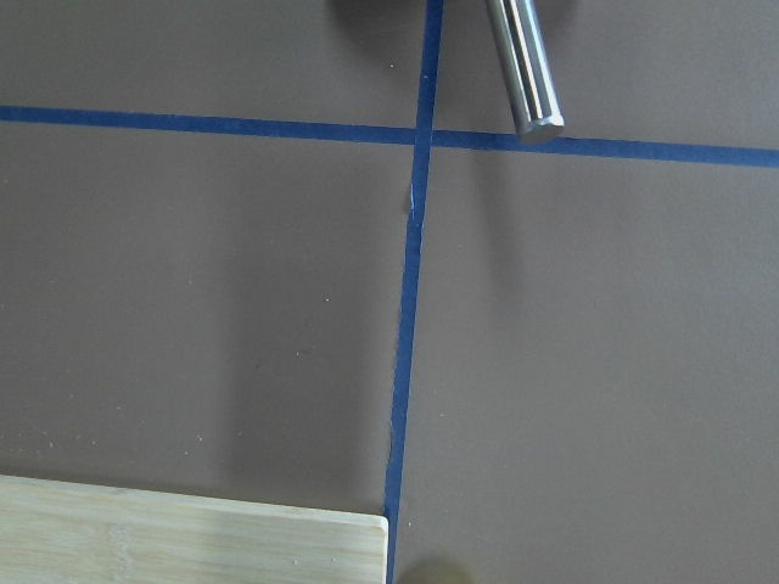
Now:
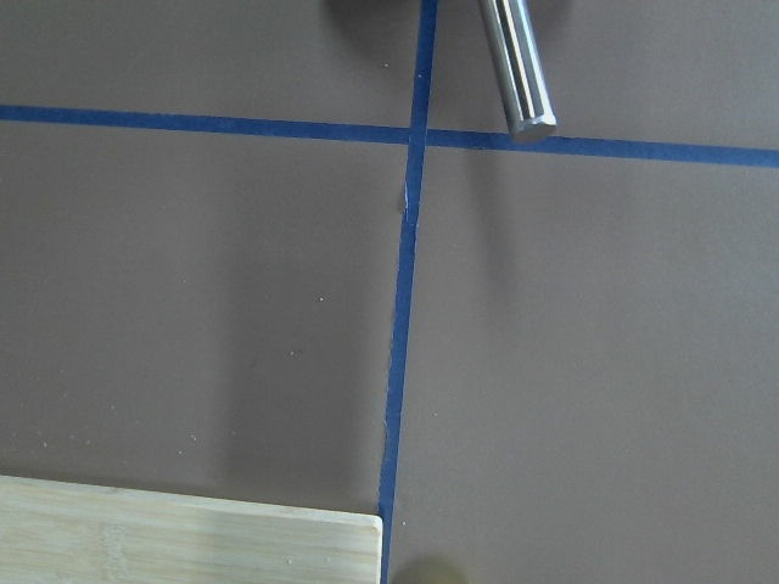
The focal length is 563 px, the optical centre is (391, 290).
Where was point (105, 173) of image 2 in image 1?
[111, 174]
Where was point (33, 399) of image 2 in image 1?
[39, 400]
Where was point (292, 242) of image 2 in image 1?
[298, 243]
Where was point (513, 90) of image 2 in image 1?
[520, 91]
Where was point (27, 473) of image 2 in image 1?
[33, 474]
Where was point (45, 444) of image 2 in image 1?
[52, 445]
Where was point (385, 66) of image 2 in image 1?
[391, 67]
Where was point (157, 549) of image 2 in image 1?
[163, 549]
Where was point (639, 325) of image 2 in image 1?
[645, 326]
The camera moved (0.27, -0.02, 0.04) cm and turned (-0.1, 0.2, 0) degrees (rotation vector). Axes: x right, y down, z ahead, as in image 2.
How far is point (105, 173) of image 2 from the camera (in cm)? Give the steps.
In image 1: (111, 174)
Lens distortion: small
With the camera's turn undone = (111, 174) rotated by (0.1, -0.2, 0) degrees = (108, 173)
Shift in x = 108 - 105 = 3 px, too small to triangulate
Depth by eye ≈ 36.5 cm
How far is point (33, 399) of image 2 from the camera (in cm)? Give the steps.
In image 1: (39, 400)
Lens distortion: small
With the camera's turn undone = (39, 400) rotated by (0.1, -0.2, 0) degrees = (36, 399)
Shift in x = 36 - 33 = 3 px, too small to triangulate
Depth by eye ≈ 37.7 cm
